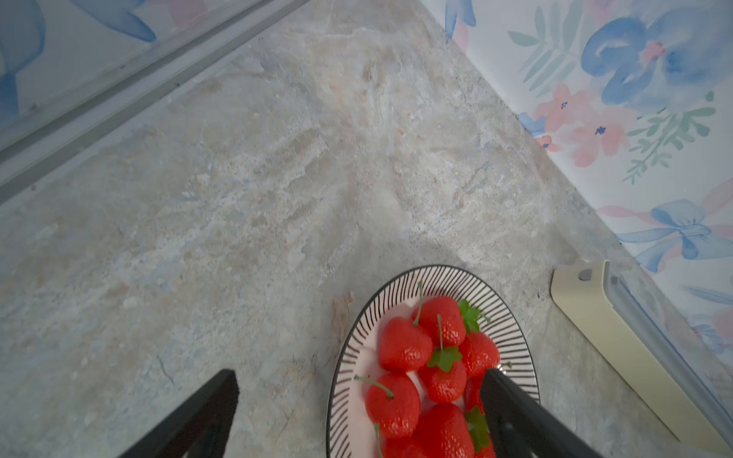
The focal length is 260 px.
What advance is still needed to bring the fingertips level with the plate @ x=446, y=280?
11.4cm

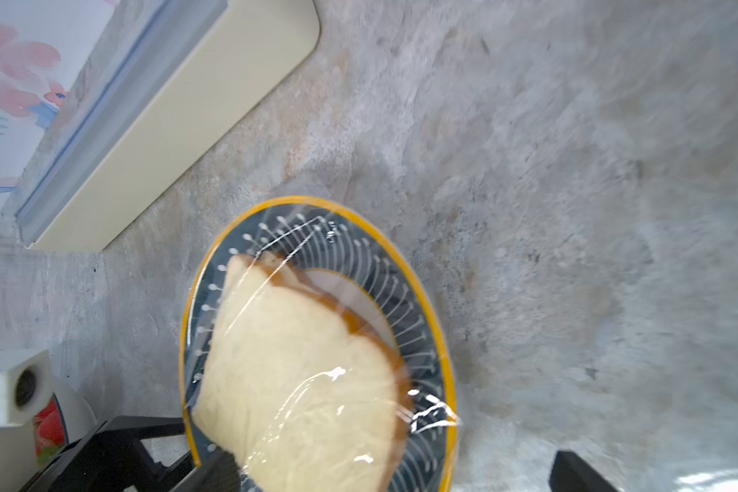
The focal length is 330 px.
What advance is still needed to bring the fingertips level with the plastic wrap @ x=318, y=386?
5.9cm

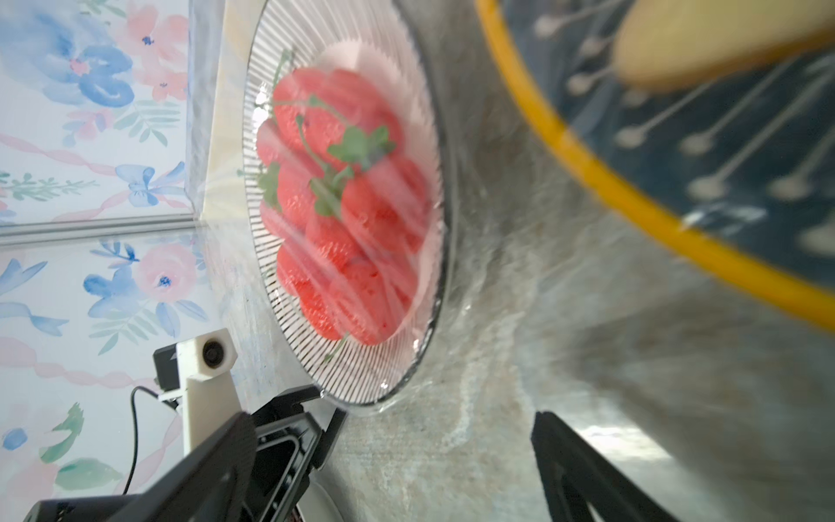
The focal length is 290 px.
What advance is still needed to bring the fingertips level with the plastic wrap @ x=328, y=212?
7.1cm

